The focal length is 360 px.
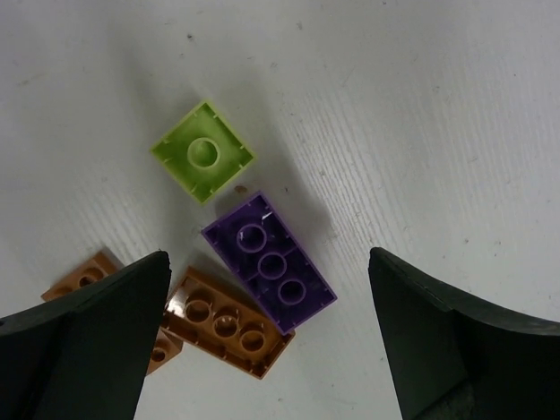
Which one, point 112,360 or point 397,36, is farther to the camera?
point 397,36

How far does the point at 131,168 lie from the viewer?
162 millimetres

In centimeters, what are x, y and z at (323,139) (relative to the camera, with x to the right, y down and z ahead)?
(2.1, -3.4, 17.0)

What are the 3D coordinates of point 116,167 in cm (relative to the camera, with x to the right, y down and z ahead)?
(-7.5, -1.9, 16.1)

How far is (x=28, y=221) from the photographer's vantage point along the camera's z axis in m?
0.161

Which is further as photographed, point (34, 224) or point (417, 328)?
point (34, 224)

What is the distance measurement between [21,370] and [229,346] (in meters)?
0.124

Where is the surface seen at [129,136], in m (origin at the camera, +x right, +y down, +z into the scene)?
(-0.067, -0.033, 0.158)

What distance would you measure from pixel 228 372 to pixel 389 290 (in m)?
0.114

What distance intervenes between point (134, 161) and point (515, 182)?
0.195m

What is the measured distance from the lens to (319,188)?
0.574 feet

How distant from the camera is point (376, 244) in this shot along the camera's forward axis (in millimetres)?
186

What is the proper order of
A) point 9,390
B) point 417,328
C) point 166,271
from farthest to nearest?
point 166,271 → point 417,328 → point 9,390

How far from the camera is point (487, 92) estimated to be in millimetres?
175

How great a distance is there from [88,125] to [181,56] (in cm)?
5.1

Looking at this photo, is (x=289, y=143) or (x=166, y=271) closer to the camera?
(x=166, y=271)

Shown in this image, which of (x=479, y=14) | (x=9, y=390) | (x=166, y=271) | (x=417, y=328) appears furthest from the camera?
(x=479, y=14)

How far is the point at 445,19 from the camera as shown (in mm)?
164

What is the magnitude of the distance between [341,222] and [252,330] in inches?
2.75

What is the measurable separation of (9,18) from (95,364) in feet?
0.468

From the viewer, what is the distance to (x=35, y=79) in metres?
0.148

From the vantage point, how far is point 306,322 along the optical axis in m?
0.191

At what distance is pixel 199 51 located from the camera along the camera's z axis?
15.4 cm
